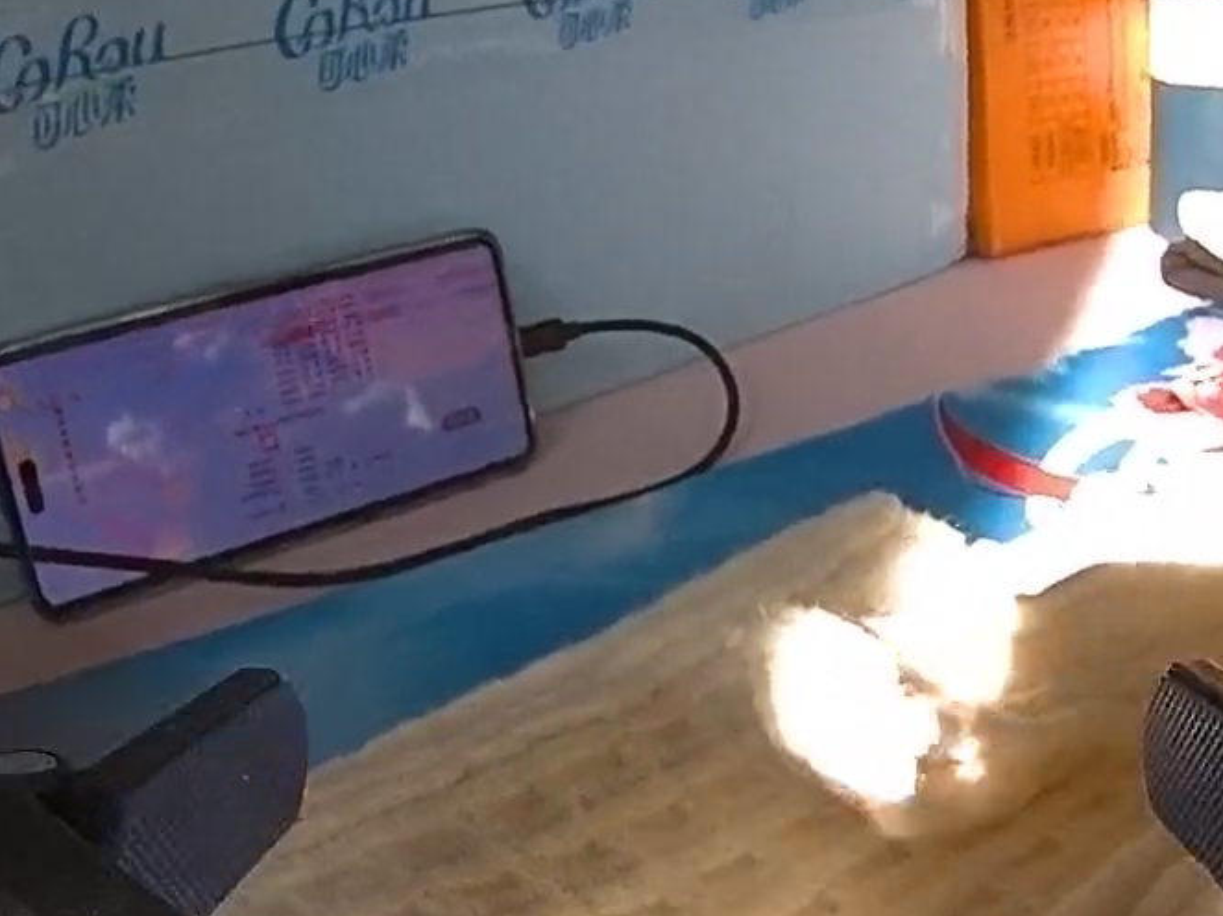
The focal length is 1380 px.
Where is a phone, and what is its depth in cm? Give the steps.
Location: (263, 416)
Opposite edges: (226, 292), (297, 540)
Size in pixels = sqrt((297 - 226)^2 + (540 - 292)^2) = 258 px
Actual size: about 7.0 cm
Distance = focal length * actual size / size in pixels = 1380 * 7.0 / 258 = 37.4 cm
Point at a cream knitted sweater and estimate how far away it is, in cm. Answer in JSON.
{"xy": [725, 850], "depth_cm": 20.1}
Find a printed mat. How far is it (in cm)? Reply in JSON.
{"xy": [1186, 407], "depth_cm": 41.6}
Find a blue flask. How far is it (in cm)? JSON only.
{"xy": [1218, 19], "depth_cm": 57.5}
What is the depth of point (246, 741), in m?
0.116
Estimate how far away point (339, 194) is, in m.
0.378
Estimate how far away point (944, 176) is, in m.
0.580
